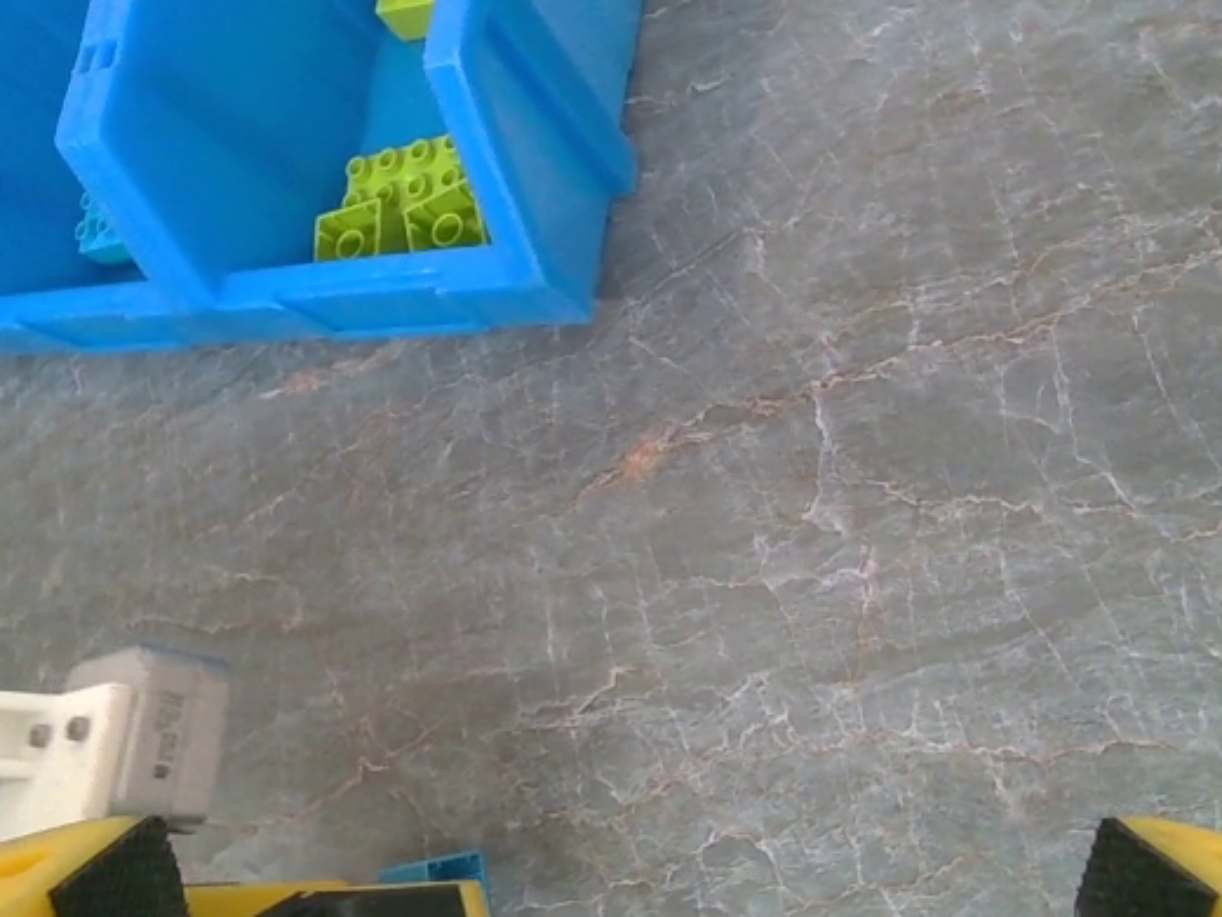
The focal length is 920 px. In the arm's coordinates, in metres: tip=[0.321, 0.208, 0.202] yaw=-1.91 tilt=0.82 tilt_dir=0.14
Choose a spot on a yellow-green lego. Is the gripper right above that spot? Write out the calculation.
Yellow-green lego: pixel (393, 10)
Spot straight below the gripper: (921, 794)
Offset right in the image ~ -0.184 m
Offset up in the image ~ 0.312 m
Image right, in the arm's axes = (cos(yaw), sin(yaw)) = (cos(-1.91), sin(-1.91)) = (-0.333, -0.943)
Image up, in the arm's axes = (-sin(yaw), cos(yaw)) = (0.943, -0.333)
Move = offset right * image right + offset up * image up = -0.184 * (-0.333, -0.943) + 0.312 * (0.943, -0.333) = (0.355, 0.070) m
Target = tip + move = (0.321, 0.208) + (0.355, 0.070) = (0.676, 0.278) m
Length of the move = sqrt(0.355**2 + 0.070**2) = 0.362 m
Lined up (within 0.02 m)? 0.362 >= 0.02, so no
